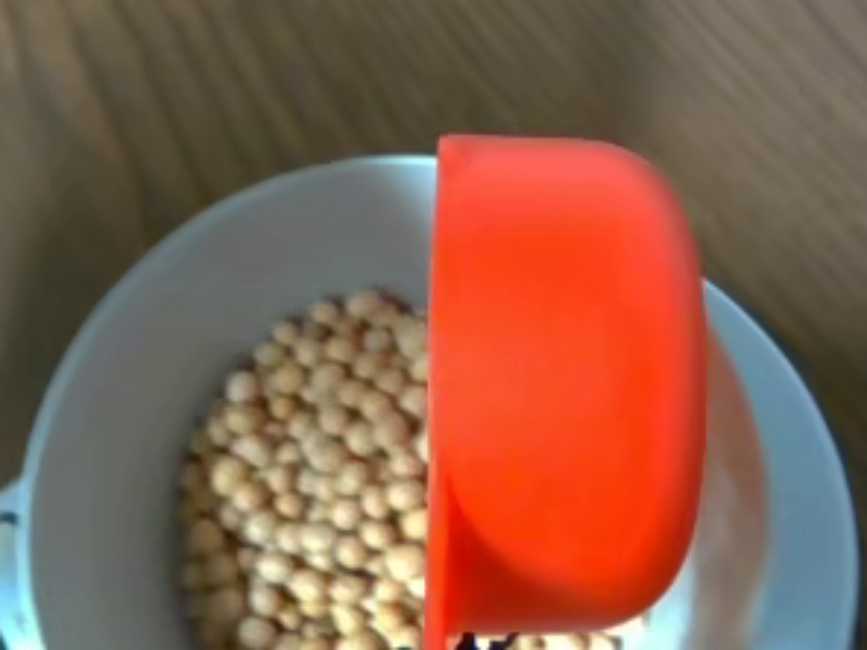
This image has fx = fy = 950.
Test: the scoop width greater than 2 inches? (yes/no)
No
How long is the scoop, as best you can tell? Don't use digits.
Two inches
